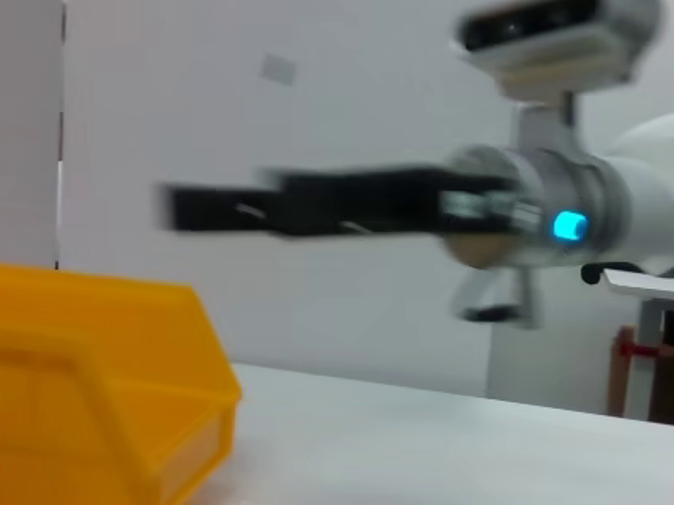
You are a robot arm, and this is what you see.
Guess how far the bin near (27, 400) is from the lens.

434mm

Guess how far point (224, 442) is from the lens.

537mm

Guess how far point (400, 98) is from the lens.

805mm

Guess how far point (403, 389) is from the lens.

801mm

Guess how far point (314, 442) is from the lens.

655mm

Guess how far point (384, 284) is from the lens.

830mm

